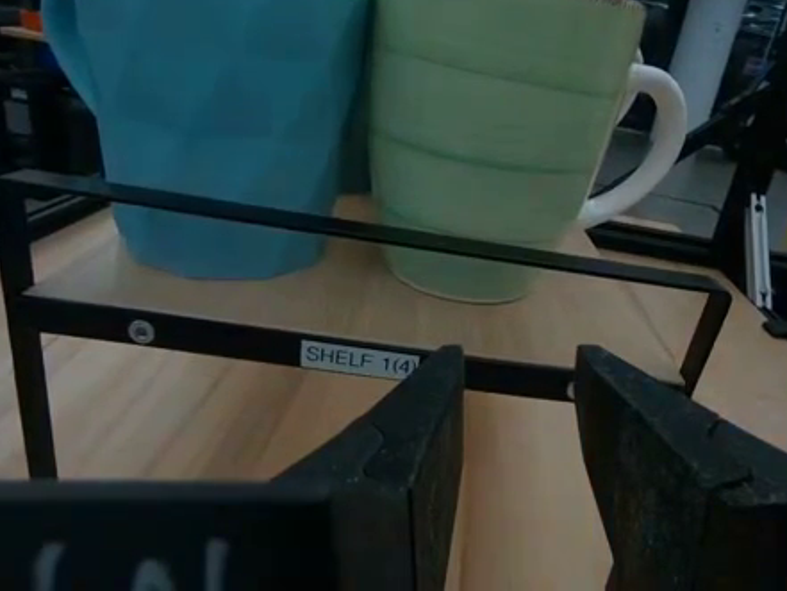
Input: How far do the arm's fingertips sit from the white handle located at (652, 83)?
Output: 14.8 cm
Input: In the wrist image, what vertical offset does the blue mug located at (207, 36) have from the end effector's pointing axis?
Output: up by 6.3 cm
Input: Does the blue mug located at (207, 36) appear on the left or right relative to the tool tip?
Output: left
